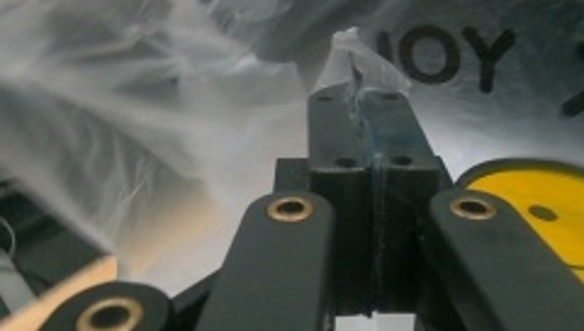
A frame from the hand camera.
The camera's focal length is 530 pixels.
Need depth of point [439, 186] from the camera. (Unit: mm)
Roughly 86 millimetres from the viewpoint.

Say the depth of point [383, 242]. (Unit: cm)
I'd estimate 8.8 centimetres.

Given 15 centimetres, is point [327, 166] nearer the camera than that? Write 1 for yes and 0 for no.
1

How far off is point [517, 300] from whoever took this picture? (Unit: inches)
2.3 inches.

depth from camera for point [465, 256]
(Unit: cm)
Its depth is about 6.6 centimetres.

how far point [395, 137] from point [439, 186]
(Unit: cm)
Best guess: 1.4 centimetres.

